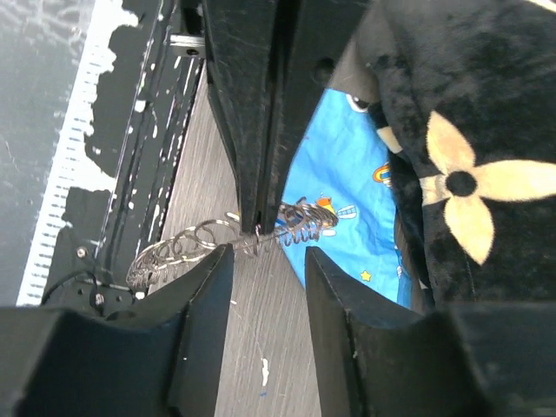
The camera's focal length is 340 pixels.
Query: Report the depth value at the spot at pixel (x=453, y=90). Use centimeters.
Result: ~31.1 cm
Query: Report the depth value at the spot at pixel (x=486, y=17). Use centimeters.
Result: ~29.1 cm
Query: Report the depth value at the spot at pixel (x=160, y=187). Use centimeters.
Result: ~39.0 cm
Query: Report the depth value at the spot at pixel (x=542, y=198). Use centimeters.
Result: ~26.8 cm
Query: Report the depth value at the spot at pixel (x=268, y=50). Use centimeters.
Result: ~10.8 cm
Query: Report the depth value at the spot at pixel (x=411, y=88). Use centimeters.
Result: ~34.4 cm
